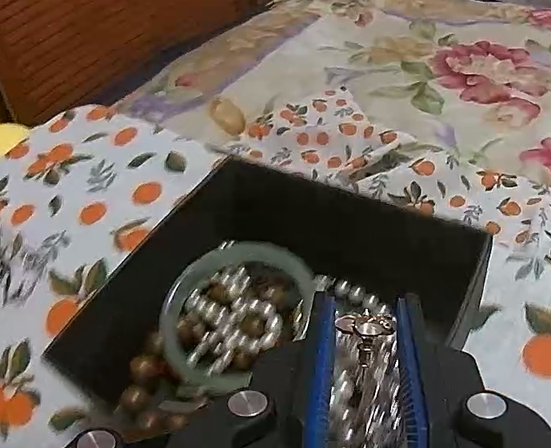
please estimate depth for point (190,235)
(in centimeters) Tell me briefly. Point (190,235) lies at roughly 22.4 centimetres from the camera.
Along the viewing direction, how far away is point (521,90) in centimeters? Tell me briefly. The distance from the camera to point (521,90) is 83.2 centimetres.
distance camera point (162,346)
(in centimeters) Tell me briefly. The range from the camera to point (162,346) is 20.8 centimetres.
